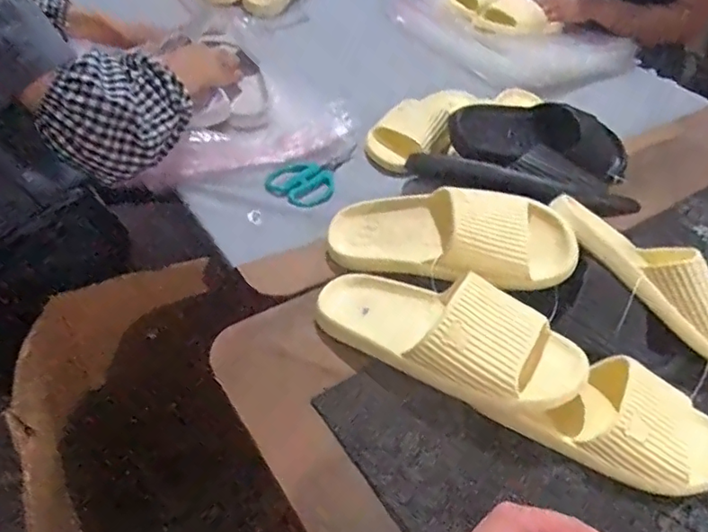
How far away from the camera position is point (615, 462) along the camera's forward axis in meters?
0.482

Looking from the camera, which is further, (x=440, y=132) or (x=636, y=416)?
(x=440, y=132)

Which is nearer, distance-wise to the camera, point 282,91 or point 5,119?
point 5,119

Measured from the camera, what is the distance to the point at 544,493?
1.593 feet

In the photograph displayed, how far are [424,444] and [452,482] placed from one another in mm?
39

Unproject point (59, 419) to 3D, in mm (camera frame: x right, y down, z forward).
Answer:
(-309, 161, 601)

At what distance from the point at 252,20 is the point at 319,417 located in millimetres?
843

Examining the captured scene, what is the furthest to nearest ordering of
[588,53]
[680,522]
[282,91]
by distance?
[282,91] > [588,53] > [680,522]

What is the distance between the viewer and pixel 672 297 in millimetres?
572

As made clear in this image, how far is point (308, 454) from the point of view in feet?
1.624

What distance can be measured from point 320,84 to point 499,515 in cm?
110.7

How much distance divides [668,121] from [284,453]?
85.7cm

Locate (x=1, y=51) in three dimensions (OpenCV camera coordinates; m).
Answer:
(-0.337, -0.205, 0.547)

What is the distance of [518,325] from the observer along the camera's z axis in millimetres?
523

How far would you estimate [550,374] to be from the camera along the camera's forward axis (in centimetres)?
51.3

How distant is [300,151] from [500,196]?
29.9cm

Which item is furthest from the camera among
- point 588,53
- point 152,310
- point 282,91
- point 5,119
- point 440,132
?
point 282,91

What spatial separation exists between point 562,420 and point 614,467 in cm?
5.5

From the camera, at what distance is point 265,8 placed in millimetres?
1109

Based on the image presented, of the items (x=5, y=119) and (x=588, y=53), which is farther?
(x=588, y=53)

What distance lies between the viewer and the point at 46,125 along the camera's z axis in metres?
0.538

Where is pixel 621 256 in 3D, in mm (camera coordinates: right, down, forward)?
(275, -10, 589)

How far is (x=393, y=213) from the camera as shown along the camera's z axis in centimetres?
64.8
